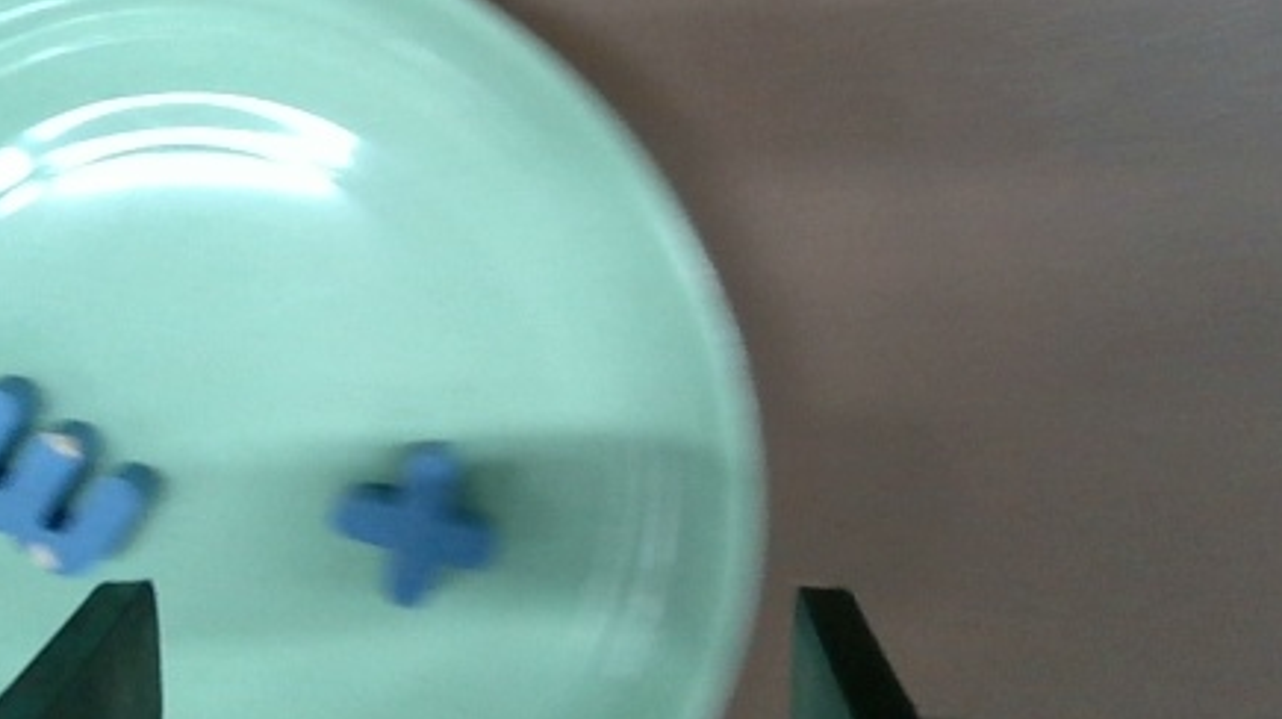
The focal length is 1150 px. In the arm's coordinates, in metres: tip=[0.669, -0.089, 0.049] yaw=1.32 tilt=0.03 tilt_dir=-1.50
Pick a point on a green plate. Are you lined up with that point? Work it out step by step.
Green plate: pixel (204, 169)
Going straight down, the gripper lands at: (496, 546)
Offset right in the picture ≈ -0.052 m
Offset up in the picture ≈ 0.068 m
Picture right, in the arm's axes = (cos(yaw), sin(yaw)) = (cos(1.32), sin(1.32)) = (0.248, 0.969)
Picture up, in the arm's axes = (-sin(yaw), cos(yaw)) = (-0.969, 0.248)
Move = offset right * picture right + offset up * picture up = -0.052 * (0.248, 0.969) + 0.068 * (-0.969, 0.248) = (-0.079, -0.034) m
Goal = tip + move = (0.669, -0.089) + (-0.079, -0.034) = (0.590, -0.123) m
Length of the move = sqrt((-0.079)^2 + (-0.034)^2) = 0.086 m
Lined up (within 0.02 m)? 0.086 >= 0.02, so no
